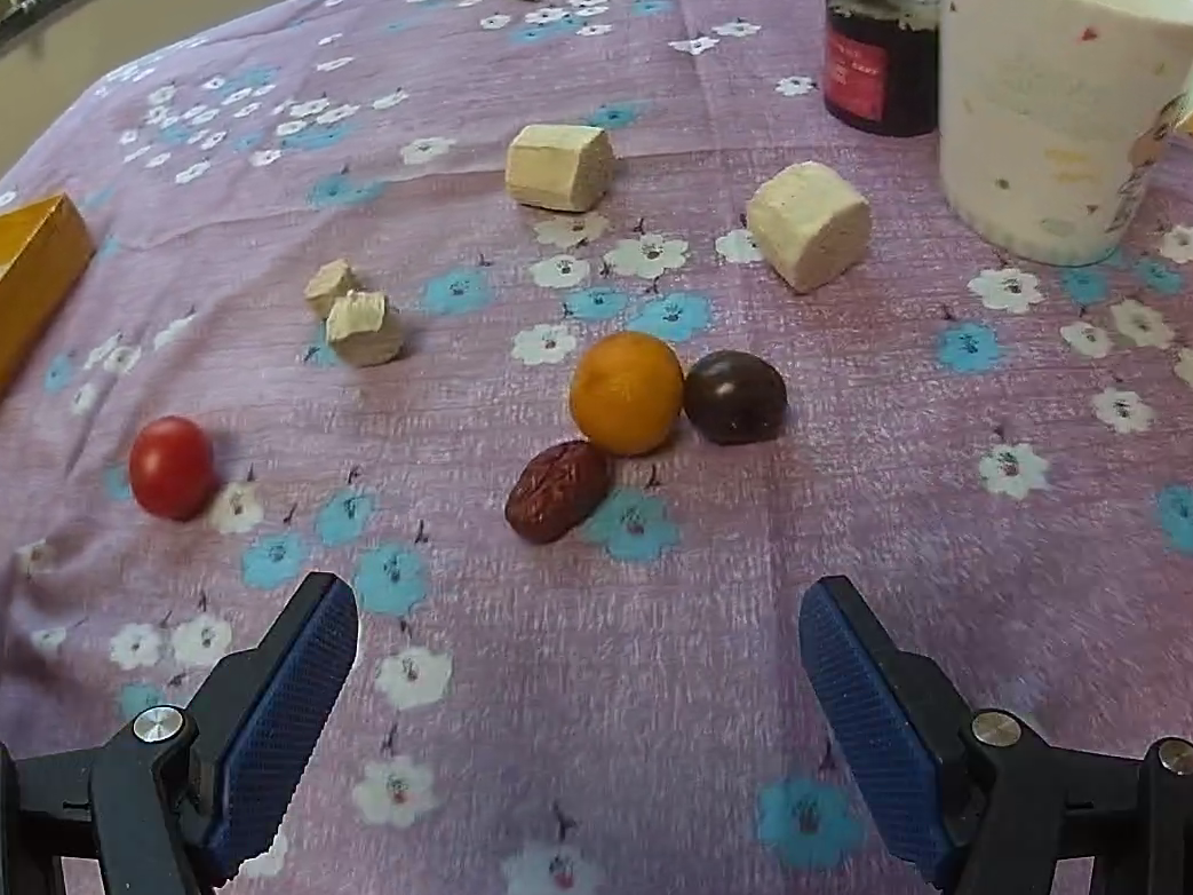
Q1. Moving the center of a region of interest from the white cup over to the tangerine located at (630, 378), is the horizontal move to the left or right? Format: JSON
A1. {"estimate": "left"}

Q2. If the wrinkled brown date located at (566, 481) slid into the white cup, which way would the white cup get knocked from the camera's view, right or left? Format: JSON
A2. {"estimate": "right"}

